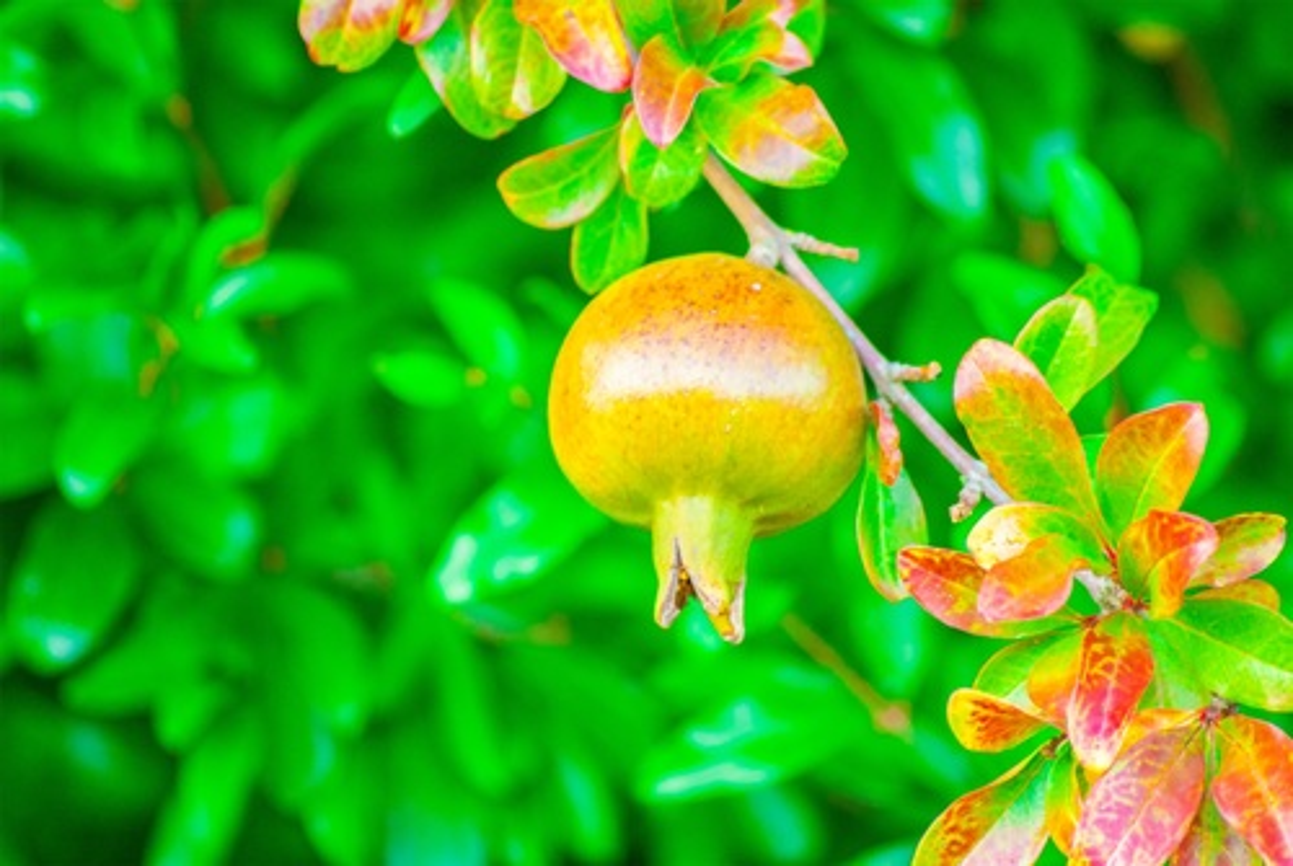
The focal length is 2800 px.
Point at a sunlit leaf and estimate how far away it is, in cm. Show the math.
Position in the image: (885, 520)
Opposite edges: (875, 404), (893, 601)
Size in the image = √((893 - 875)² + (601 - 404)²) = 198 px
Physical size ≈ 3.8 cm
Distance from the camera = focal length × physical size / size in the image = 2800 × 3.8 / 198 = 53.7 cm
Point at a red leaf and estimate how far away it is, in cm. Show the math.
Position in the image: (1022, 430)
Opposite edges: (971, 347), (1087, 520)
Size in the image = √((1087 - 971)² + (520 - 347)²) = 208 px
Physical size ≈ 3.9 cm
Distance from the camera = focal length × physical size / size in the image = 2800 × 3.9 / 208 = 52.5 cm
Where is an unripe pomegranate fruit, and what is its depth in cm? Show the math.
Position in the image: (709, 420)
Opposite edges: (704, 254), (725, 637)
Size in the image = √((725 - 704)² + (637 - 254)²) = 384 px
Physical size ≈ 7.2 cm
Distance from the camera = focal length × physical size / size in the image = 2800 × 7.2 / 384 = 52.5 cm
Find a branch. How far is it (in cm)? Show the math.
Position in the image: (870, 355)
Opposite edges: (707, 161), (996, 502)
Size in the image = √((996 - 707)² + (502 - 161)²) = 447 px
Physical size ≈ 8.8 cm
Distance from the camera = focal length × physical size / size in the image = 2800 × 8.8 / 447 = 55.1 cm
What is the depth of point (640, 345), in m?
0.52
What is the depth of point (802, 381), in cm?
51.9
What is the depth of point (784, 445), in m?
0.52
